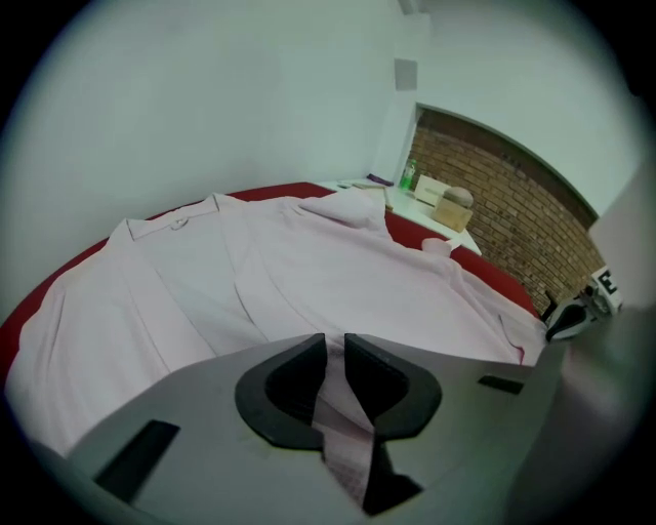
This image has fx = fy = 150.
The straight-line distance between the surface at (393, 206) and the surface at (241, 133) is 18.9 in.
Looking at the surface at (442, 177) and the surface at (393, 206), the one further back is the surface at (442, 177).
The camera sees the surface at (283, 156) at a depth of 16.0 in.
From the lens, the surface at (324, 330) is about 4.3 in away.
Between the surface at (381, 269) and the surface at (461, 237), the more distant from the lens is the surface at (461, 237).
